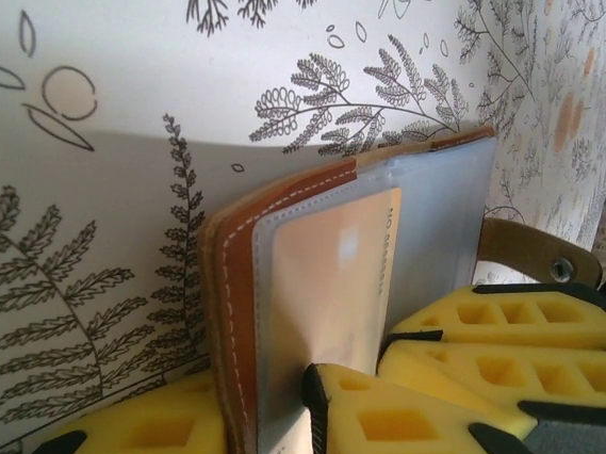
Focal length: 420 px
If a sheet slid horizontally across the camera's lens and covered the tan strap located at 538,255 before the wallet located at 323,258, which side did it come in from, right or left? right
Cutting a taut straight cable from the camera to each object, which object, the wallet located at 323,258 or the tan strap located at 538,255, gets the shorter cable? the wallet
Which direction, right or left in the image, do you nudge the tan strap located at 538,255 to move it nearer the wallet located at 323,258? left
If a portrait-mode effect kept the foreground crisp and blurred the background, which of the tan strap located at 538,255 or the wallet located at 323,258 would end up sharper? the wallet
